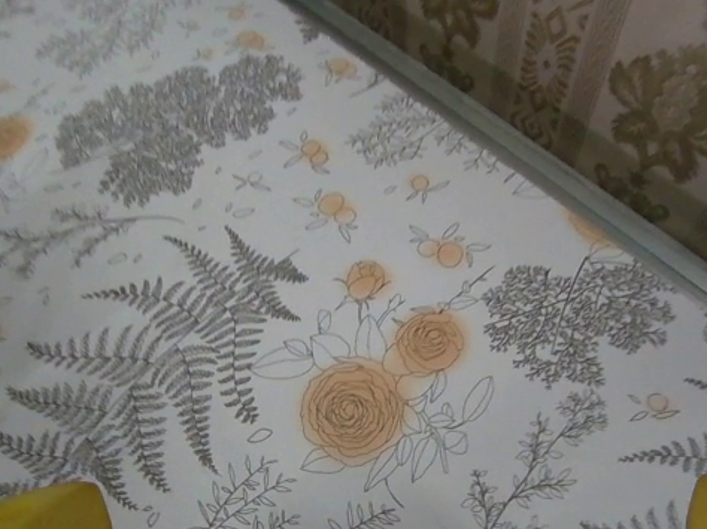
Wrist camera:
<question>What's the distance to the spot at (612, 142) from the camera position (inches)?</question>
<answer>11.4</answer>
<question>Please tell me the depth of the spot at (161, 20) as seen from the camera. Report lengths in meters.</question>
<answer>0.359</answer>
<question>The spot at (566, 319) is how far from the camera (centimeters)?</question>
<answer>23.2</answer>
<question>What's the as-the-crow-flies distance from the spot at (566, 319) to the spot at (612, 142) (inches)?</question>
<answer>4.4</answer>
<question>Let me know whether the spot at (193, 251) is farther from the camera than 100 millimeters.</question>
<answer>yep</answer>
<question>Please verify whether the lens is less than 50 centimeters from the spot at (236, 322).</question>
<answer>yep</answer>
